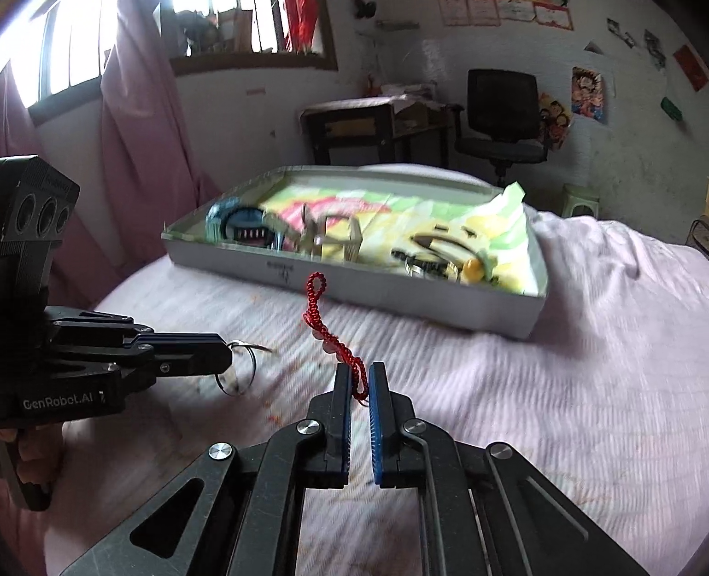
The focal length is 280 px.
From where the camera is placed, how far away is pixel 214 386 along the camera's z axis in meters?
0.14

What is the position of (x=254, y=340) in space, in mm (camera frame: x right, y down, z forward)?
(-64, 33, 170)

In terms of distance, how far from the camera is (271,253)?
0.645 feet

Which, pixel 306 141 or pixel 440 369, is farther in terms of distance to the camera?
pixel 306 141

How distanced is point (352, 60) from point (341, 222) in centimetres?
149.7

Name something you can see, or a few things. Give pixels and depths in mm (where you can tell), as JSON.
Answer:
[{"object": "red braided cord", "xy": [316, 318]}, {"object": "rings", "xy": [240, 370]}, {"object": "yellow bead", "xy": [472, 267], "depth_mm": 205}, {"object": "tray", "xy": [399, 292], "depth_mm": 177}]

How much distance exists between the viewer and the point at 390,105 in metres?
0.83

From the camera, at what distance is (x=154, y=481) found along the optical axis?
85 mm

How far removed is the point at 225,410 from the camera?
130 mm

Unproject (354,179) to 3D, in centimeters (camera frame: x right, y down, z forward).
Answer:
(0.0, -16.0, 39.7)

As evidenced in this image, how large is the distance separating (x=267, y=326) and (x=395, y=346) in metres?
0.09

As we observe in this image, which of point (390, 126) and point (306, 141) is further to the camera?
point (306, 141)

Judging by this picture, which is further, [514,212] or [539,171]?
[539,171]

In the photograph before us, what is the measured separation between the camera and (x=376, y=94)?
1.34m

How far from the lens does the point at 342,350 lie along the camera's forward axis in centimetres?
12.8

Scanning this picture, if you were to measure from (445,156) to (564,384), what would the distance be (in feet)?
6.68

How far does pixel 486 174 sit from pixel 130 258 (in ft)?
6.78

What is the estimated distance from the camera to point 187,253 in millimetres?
237
